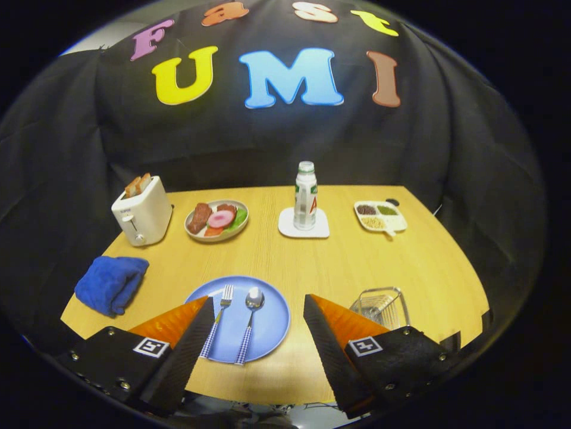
(1) If I drew a straight line from point (166, 222) to the bench @ (352, 262), how long would it be? (in meters)
Solution: Somewhere around 0.567m.
(2) Distance of the spoon @ (250, 322) from the lens? (in meters)
Solution: Its depth is about 0.288m.
(3) Q: distance between the spoon @ (250, 322) and point (216, 195)? (in meters)
Solution: It comes to 0.613m.
(4) What's the camera depth reading for the blue plate @ (272, 309)? (in meters)
Solution: Estimated at 0.315m.
(5) Can you tell me which is farther away, point (335, 322) or the bench @ (352, 262)?
Solution: That's the bench @ (352, 262).
(6) Is point (216, 195) less than 1.3m from the camera? (yes/no)
Solution: yes
